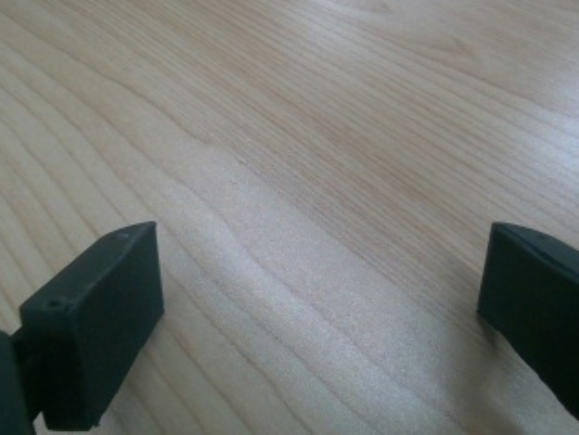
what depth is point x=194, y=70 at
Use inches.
5.6 in
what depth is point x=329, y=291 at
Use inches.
4.0 in
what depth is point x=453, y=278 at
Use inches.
4.1 in
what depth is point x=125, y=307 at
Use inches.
2.8 in
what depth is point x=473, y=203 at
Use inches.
4.5 in
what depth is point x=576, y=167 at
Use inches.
4.8 in
